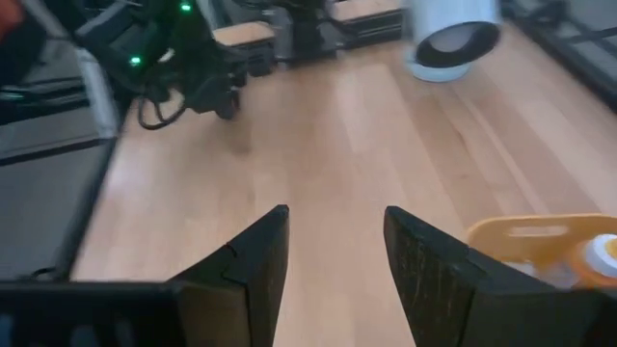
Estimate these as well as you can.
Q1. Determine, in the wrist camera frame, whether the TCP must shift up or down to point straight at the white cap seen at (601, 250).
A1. Down

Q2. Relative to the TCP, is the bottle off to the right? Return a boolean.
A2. True

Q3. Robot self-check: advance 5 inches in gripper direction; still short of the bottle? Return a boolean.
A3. False

